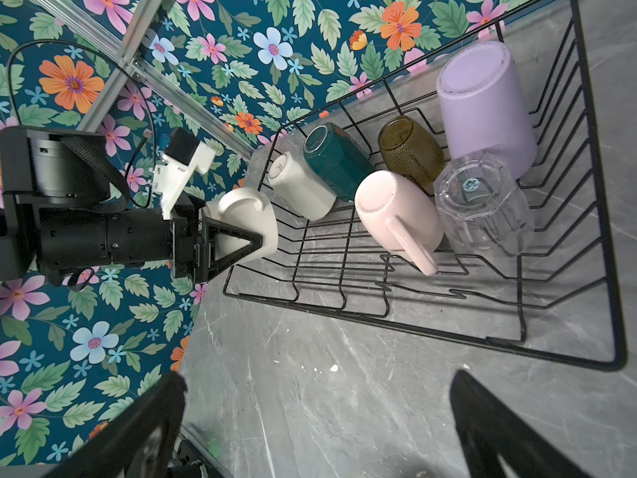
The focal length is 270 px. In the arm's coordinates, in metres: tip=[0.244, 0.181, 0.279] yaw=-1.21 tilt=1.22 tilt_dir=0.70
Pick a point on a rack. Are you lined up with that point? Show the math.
Rack: at (536, 306)
Spot straight below the gripper: (497, 415)
Offset right in the picture ≈ 0.066 m
Offset up in the picture ≈ 0.084 m
Picture right, in the arm's axes = (cos(yaw), sin(yaw)) = (cos(-1.21), sin(-1.21)) = (0.353, -0.936)
Picture up, in the arm's axes = (-sin(yaw), cos(yaw)) = (0.936, 0.353)
Move = offset right × picture right + offset up × picture up = 0.066 × (0.353, -0.936) + 0.084 × (0.936, 0.353) = (0.102, -0.032) m
New position = tip + move = (0.244, 0.181) + (0.102, -0.032) = (0.346, 0.149) m
Length of the move = √(0.102² + (-0.032)²) = 0.107 m
Lined up (within 0.02 m)? 0.107 ≥ 0.02, so no
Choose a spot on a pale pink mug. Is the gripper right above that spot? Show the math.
Pale pink mug: at (398, 214)
Spot straight below the gripper: (497, 415)
Offset right in the picture ≈ -0.007 m
Offset up in the picture ≈ 0.162 m
Picture right, in the arm's axes = (cos(yaw), sin(yaw)) = (cos(-1.21), sin(-1.21)) = (0.353, -0.936)
Picture up, in the arm's axes = (-sin(yaw), cos(yaw)) = (0.936, 0.353)
Move = offset right × picture right + offset up × picture up = -0.007 × (0.353, -0.936) + 0.162 × (0.936, 0.353) = (0.149, 0.064) m
New position = tip + move = (0.244, 0.181) + (0.149, 0.064) = (0.393, 0.245) m
Length of the move = √(0.149² + 0.064²) = 0.162 m
Lined up (within 0.02 m)? 0.162 ≥ 0.02, so no
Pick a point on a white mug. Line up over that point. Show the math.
White mug: at (297, 185)
Spot straight below the gripper: (497, 415)
Offset right in the picture ≈ -0.160 m
Offset up in the picture ≈ 0.304 m
Picture right, in the arm's axes = (cos(yaw), sin(yaw)) = (cos(-1.21), sin(-1.21)) = (0.353, -0.936)
Picture up, in the arm's axes = (-sin(yaw), cos(yaw)) = (0.936, 0.353)
Move = offset right × picture right + offset up × picture up = -0.160 × (0.353, -0.936) + 0.304 × (0.936, 0.353) = (0.228, 0.257) m
New position = tip + move = (0.244, 0.181) + (0.228, 0.257) = (0.472, 0.438) m
Length of the move = √(0.228² + 0.257²) = 0.344 m
Lined up before moving (within 0.02 m)? 0.344 ≥ 0.02, so no
